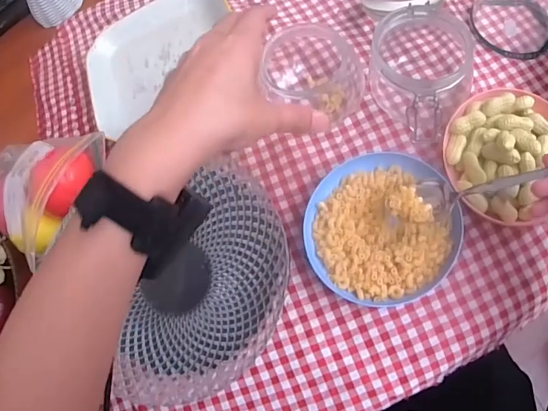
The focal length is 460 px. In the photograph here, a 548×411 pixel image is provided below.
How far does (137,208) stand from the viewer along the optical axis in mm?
249

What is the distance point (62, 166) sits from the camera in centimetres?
42.5

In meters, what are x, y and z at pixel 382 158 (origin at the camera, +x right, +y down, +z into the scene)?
(0.106, -0.045, 0.434)

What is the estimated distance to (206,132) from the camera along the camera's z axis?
271 mm

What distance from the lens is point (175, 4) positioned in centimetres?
57.0

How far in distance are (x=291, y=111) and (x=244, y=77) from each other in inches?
2.01

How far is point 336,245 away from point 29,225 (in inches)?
11.87

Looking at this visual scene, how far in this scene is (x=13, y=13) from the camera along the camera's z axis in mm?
704

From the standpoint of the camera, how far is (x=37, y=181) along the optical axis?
0.418m

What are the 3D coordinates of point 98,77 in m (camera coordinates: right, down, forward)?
(-0.228, -0.161, 0.543)

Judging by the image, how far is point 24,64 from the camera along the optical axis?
645mm

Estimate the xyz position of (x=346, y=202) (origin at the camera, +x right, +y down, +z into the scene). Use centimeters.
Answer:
(6.7, -0.2, 42.3)

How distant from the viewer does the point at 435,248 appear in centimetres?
39.2

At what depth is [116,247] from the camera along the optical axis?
0.816ft

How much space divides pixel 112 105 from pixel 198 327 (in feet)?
0.954
